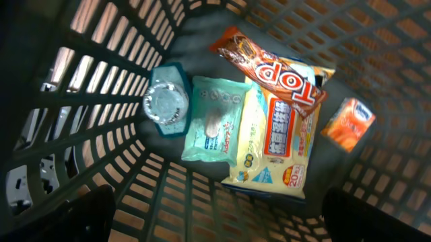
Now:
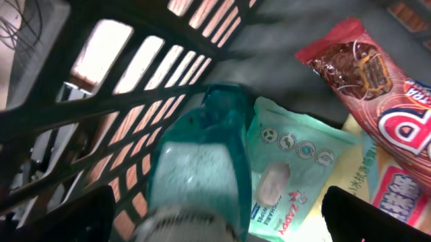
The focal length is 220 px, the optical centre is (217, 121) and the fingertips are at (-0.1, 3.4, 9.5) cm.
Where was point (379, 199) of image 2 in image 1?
[271, 117]
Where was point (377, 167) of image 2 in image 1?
[264, 99]
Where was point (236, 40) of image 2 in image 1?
[174, 46]
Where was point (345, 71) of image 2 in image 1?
[233, 51]
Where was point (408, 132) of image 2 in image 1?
[269, 74]
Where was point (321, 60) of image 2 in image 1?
[221, 48]
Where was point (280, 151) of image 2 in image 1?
[212, 101]
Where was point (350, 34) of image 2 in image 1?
[232, 33]
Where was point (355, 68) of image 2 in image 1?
[238, 48]
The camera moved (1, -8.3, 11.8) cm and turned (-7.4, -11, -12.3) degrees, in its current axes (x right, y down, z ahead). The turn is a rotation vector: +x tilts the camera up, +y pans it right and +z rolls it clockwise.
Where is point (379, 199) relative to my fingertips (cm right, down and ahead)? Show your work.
In image 1: (271, 117)
Lens distortion: small
Without the rotation = (271, 117) rotated by (7.4, 11, 12.3) degrees = (322, 105)
Shift in y = 105 - 199 = -94 px
Pixels from centre = 105 - 121 = -16 px
Depth = (focal length × move down - pixels from centre × move ahead) / shift = (220 × (-8.3) - (-16) × 11.8) / (-94) = (-1826 - (-188.8)) / (-94) = -1637.2 / (-94) = 17.4 cm
Right of the camera ≈ 13.0 cm
Down from the camera ≈ 6.3 cm
From the fingertips = (right, down, depth) - fingertips = (13.0, 6.3, 17.4) - (-0.1, 3.4, 9.5) = (13.1, 2.9, 7.9) cm
Would the fingertips close on that exact spot? no
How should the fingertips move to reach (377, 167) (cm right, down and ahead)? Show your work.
In image 1: (264, 99)
Lens distortion: small
Without the rotation = (264, 99) rotated by (7.4, 11, 12.3) degrees = (319, 84)
Shift in y = 84 - 167 = -83 px
Pixels from centre = 84 - 121 = -37 px
Depth = (focal length × move down - pixels from centre × move ahead) / shift = (220 × (-8.3) - (-37) × 11.8) / (-83) = (-1826 - (-436.6)) / (-83) = -1389.4 / (-83) = 16.7 cm
Right of the camera ≈ 12.3 cm
Down from the camera ≈ 3.5 cm
From the fingertips = (right, down, depth) - fingertips = (12.3, 3.5, 16.7) - (-0.1, 3.4, 9.5) = (12.4, 0.1, 7.2) cm
Would the fingertips close on that exact spot? no
